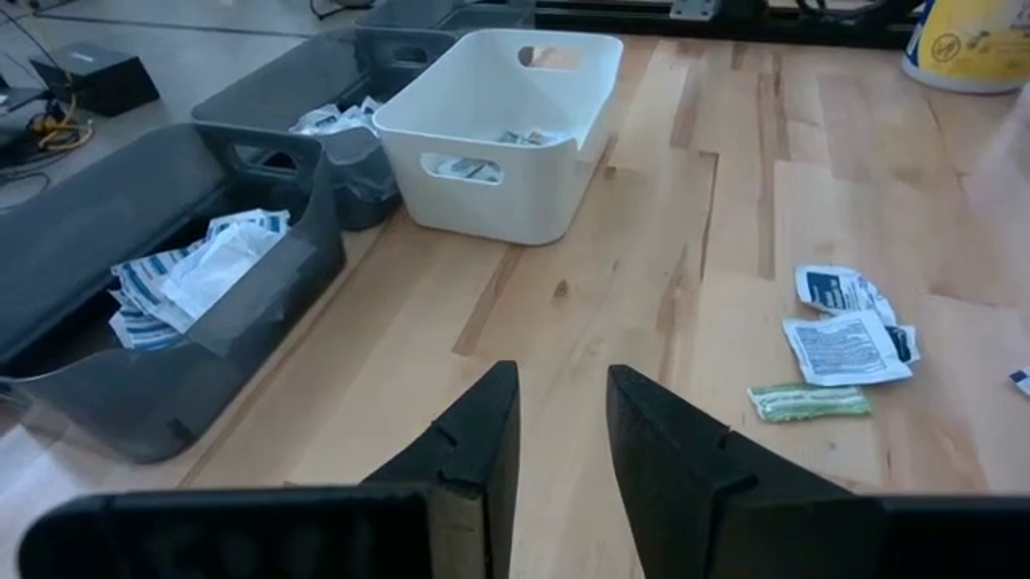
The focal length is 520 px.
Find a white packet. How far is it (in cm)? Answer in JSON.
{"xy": [842, 346], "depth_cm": 28.3}
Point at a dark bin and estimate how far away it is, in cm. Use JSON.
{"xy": [145, 399], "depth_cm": 23.5}
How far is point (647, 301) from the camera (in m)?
0.324
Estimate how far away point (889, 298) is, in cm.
31.2
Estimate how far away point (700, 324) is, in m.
0.309
